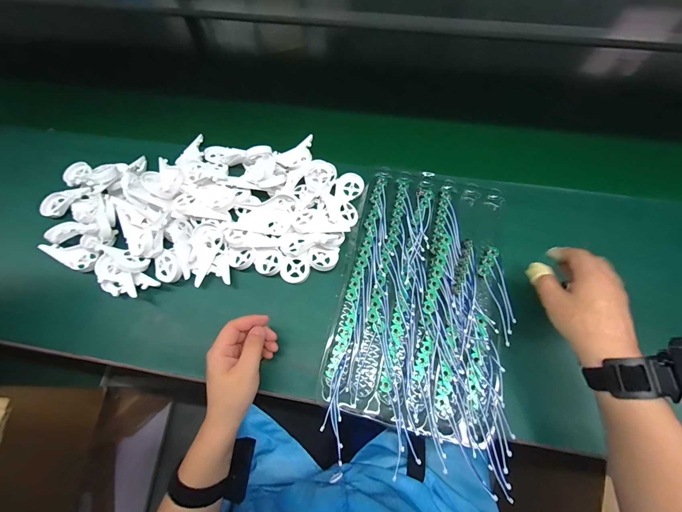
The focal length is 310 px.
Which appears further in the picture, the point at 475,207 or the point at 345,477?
the point at 475,207

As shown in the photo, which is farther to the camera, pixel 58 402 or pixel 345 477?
pixel 58 402

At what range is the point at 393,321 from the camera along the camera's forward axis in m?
0.436

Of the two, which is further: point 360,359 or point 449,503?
point 449,503

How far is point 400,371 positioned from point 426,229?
21.7 centimetres

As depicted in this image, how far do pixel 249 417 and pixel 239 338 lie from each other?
0.253 m

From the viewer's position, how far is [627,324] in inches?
12.42

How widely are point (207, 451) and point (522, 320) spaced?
574 millimetres

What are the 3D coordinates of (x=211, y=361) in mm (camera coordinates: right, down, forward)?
(-153, 124, 365)

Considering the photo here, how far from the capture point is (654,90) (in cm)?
107.6

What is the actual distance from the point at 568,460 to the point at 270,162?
90.2 cm

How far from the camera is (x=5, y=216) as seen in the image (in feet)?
2.202

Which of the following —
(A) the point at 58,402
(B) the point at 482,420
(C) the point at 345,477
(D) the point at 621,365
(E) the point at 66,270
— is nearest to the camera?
(D) the point at 621,365

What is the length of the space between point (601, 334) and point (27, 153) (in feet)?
3.445

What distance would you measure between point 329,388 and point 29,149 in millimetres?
819

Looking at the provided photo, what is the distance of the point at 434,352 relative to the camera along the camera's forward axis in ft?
1.350

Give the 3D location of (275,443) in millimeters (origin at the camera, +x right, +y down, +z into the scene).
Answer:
(-111, 317, 524)

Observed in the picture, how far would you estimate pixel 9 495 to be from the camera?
494 millimetres

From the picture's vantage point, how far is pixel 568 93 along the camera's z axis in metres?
1.207

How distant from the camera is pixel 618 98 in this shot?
43.88 inches

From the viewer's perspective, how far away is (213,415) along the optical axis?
355 millimetres

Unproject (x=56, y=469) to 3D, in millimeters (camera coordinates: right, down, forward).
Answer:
(-523, 393, 571)

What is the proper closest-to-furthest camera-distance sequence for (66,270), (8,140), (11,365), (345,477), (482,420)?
1. (482,420)
2. (345,477)
3. (66,270)
4. (8,140)
5. (11,365)
